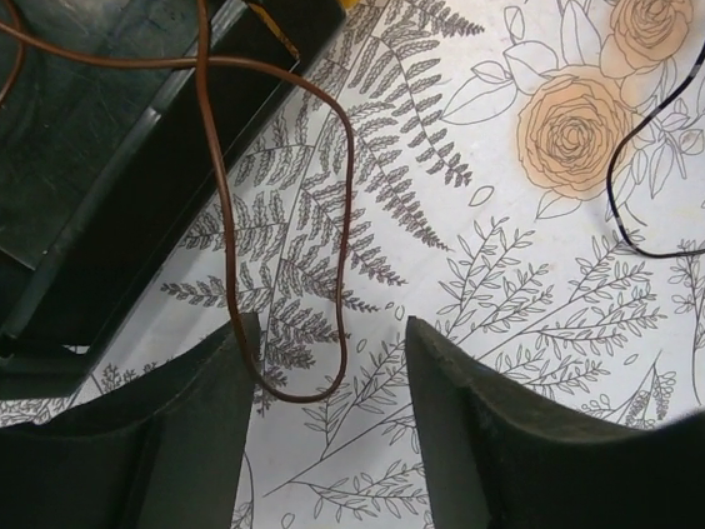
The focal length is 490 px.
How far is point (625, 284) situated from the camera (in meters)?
0.173

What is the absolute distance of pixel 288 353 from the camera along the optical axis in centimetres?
16.2

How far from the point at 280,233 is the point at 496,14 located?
0.093 meters

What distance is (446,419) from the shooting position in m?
0.093

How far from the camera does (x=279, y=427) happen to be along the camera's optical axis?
0.548ft

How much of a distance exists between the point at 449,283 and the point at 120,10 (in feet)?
0.416

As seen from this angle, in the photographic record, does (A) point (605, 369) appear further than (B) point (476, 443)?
Yes

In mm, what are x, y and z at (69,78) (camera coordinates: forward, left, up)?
(134, 79, 52)

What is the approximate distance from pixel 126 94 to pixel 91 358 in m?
0.074

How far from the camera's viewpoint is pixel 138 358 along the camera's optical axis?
0.156m

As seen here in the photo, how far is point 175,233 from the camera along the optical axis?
0.120 meters

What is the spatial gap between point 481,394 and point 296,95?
102mm

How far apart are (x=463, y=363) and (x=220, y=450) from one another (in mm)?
54

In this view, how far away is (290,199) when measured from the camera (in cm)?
15.2

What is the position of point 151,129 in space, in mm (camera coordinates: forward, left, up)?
(102, 42, 28)

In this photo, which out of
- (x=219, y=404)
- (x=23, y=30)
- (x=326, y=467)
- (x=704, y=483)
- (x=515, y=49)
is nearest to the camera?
(x=704, y=483)

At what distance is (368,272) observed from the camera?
16.0 centimetres

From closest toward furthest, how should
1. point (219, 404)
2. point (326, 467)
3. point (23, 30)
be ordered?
point (219, 404) < point (23, 30) < point (326, 467)

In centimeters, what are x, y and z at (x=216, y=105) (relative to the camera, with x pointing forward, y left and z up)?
(10.7, 3.0, 3.5)

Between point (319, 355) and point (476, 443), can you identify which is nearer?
point (476, 443)

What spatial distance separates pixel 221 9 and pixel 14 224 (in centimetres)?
9.3

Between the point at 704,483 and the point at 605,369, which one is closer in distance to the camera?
the point at 704,483

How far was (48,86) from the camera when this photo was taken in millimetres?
134
